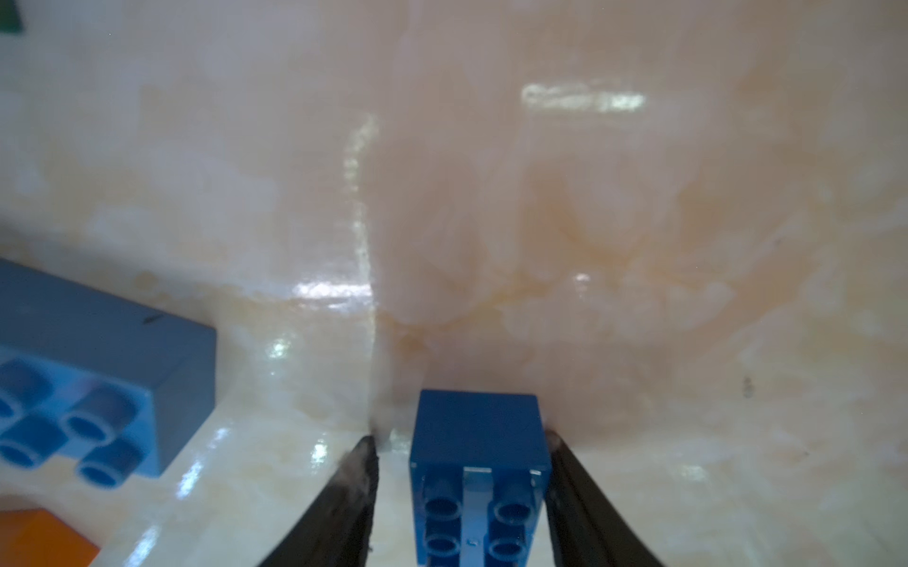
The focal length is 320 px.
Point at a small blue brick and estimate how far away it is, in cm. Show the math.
Position in the image: (480, 463)
Endpoints: (411, 478), (548, 478)
Size in pixels = 548 - 411 = 137 px
Physical size ~ 3.1 cm
Depth = focal length * physical size / size in pixels = 320 * 3.1 / 137 = 7.2 cm
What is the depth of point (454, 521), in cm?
7.8
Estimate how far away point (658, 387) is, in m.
0.086
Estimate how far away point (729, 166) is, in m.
0.061
